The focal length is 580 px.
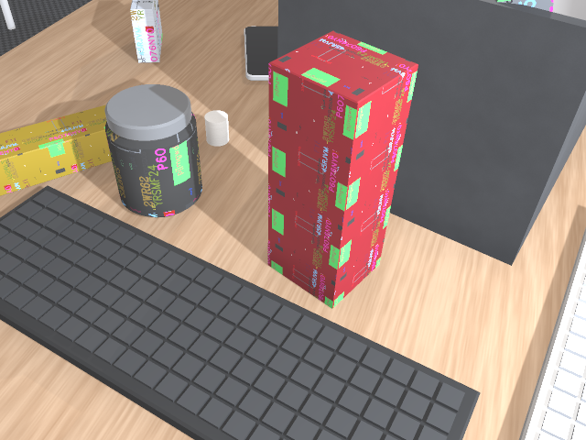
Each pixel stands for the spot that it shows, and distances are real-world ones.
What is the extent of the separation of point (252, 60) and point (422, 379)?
1.681 feet

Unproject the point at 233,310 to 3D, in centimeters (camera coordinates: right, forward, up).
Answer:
(-4.7, 45.3, -7.1)

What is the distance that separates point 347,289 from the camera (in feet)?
1.586

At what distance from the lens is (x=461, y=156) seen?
487 millimetres

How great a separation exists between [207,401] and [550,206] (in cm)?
39.6

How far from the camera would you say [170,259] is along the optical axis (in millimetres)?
490

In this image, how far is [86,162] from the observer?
0.600 metres

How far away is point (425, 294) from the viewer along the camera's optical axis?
493 millimetres

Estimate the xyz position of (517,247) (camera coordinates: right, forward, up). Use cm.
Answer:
(19.8, 50.7, -2.4)

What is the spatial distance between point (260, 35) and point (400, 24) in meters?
0.419

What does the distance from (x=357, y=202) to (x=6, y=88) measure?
1.729 ft

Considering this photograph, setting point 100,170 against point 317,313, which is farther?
point 100,170

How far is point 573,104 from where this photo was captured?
1.349 ft

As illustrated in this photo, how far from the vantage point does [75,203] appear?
0.544 m

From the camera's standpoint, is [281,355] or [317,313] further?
[317,313]

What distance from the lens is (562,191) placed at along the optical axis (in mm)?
604

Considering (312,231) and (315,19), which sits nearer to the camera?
(312,231)

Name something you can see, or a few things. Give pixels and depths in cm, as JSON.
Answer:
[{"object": "keyboard", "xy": [206, 337], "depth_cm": 43.3}, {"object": "box", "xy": [333, 159], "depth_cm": 38.5}, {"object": "jar", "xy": [154, 149], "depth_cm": 49.4}]
